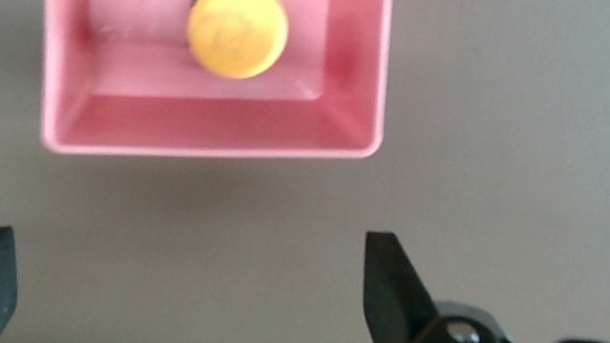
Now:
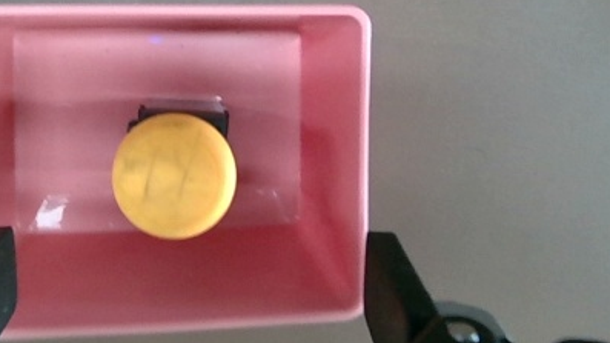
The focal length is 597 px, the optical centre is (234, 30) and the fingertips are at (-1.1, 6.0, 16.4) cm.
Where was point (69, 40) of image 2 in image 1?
out of view
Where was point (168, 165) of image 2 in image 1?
[234, 19]
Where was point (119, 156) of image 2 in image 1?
[194, 11]
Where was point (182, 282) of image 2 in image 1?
[228, 129]
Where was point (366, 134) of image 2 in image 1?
[387, 13]
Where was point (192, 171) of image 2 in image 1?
[253, 25]
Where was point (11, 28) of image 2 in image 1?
out of view
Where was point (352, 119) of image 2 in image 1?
[377, 3]
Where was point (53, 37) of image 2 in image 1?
out of view
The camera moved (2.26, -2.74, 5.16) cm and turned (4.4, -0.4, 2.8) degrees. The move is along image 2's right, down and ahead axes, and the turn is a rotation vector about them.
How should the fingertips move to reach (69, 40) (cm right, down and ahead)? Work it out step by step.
In image 1: out of view, so can't triangulate
Depth: about 25.8 cm
Right of the camera = (x - centre x) * depth / focal length = (69 - 234) * 25.8 / 597 = -7.1 cm
Down from the camera = (y - centre y) * depth / focal length = (40 - 30) * 25.8 / 597 = 0.4 cm
Offset = (right, down, depth) - fingertips = (-7.1, 0.4, 25.8) - (-1.1, 6.0, 16.4) = (-6.0, -5.6, 9.4) cm
Between the fingers? no
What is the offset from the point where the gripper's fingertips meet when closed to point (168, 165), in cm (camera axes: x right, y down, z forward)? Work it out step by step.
In image 1: (234, 19)
Lens distortion: small
Without the rotation = (234, 19) rotated by (-4.4, 0.4, -2.8) degrees = (239, 65)
Shift in y = 65 - 165 = -100 px
Pixels from centre = 65 - 30 = 35 px
Depth = (focal length * move down - pixels from centre * move ahead) / shift = (597 * (-2.74) - 35 * 5.16) / (-100) = (-1635.78 - 180.6) / (-100) = -1816.38 / (-100) = 18.2 cm
Right of the camera = (x - centre x) * depth / focal length = (168 - 234) * 18.2 / 597 = -2.0 cm
Down from the camera = (y - centre y) * depth / focal length = (165 - 30) * 18.2 / 597 = 4.1 cm
Offset = (right, down, depth) - fingertips = (-2.0, 4.1, 18.2) - (-1.1, 6.0, 16.4) = (-0.9, -1.9, 1.8) cm
Between the fingers? no
